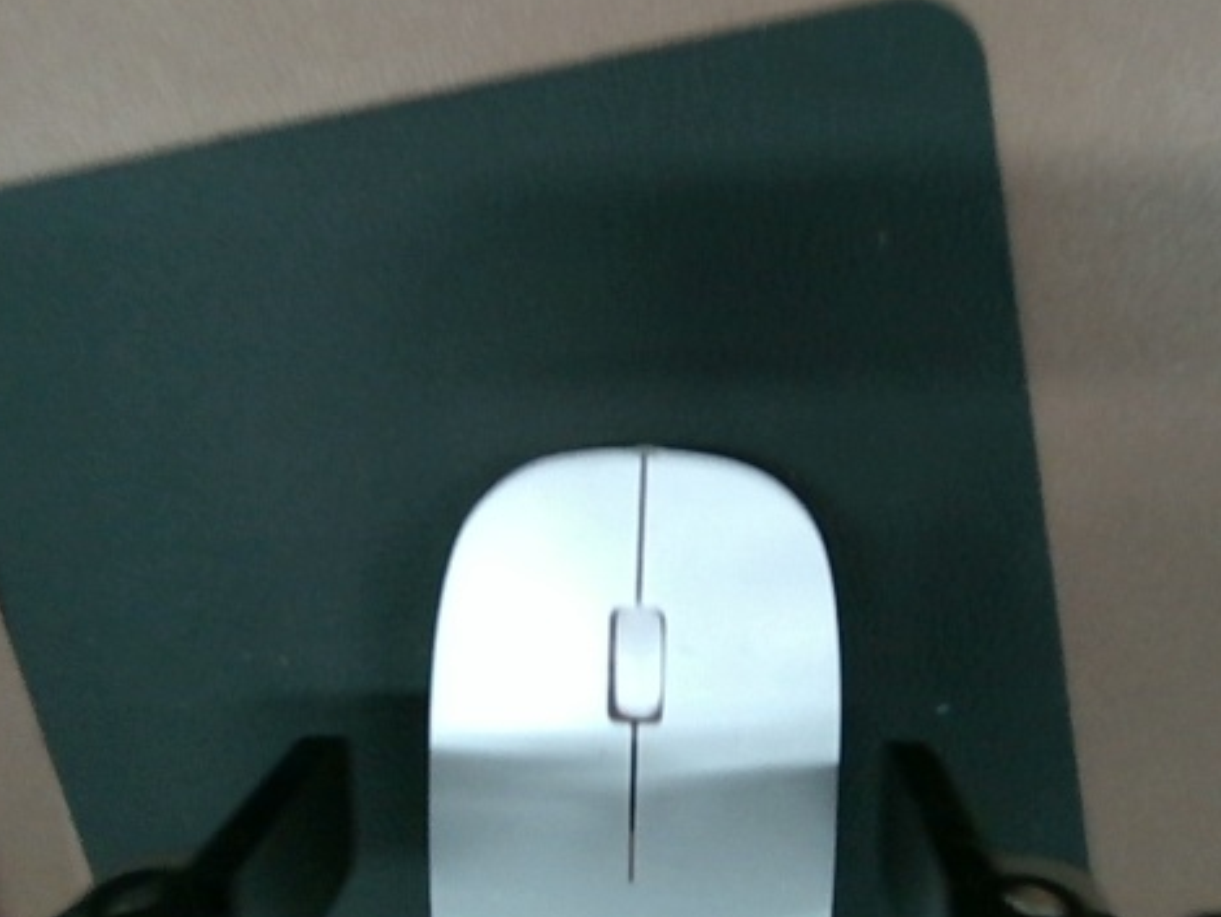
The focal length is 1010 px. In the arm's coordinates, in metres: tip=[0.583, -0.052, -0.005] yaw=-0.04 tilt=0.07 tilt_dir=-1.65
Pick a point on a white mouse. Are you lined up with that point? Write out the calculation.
White mouse: at (635, 728)
Where the gripper would land: (615, 807)
Offset right in the picture ~ 0.005 m
Offset up in the picture ~ 0.025 m
Picture right, in the arm's axes = (cos(yaw), sin(yaw)) = (cos(-0.04), sin(-0.04)) = (0.999, -0.040)
Picture up, in the arm's axes = (-sin(yaw), cos(yaw)) = (0.040, 0.999)
Move = offset right * picture right + offset up * picture up = 0.005 * (0.999, -0.040) + 0.025 * (0.040, 0.999) = (0.006, 0.025) m
Goal = tip + move = (0.583, -0.052) + (0.006, 0.025) = (0.589, -0.027) m
Distance to move = sqrt(0.006**2 + 0.025**2) = 0.026 m
Lined up (within 0.02 m)? 0.026 >= 0.02, so no
